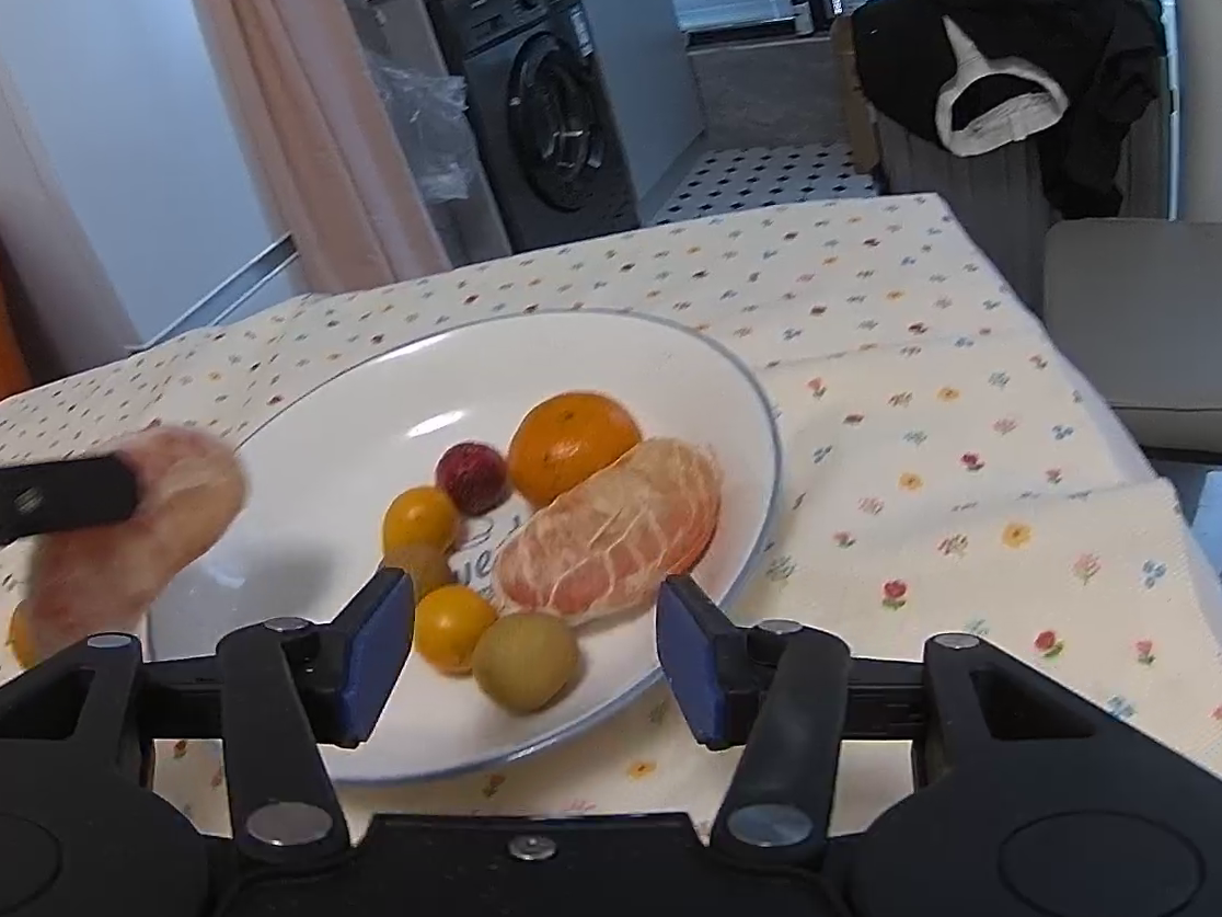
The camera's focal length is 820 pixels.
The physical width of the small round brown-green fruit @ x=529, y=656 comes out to 2.5 cm.
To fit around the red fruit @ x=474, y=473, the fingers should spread 2.3 cm.
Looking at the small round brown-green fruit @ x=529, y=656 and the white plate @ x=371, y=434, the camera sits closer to the small round brown-green fruit.
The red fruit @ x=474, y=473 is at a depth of 27.9 cm.
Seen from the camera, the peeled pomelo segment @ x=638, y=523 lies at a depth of 22.2 cm.
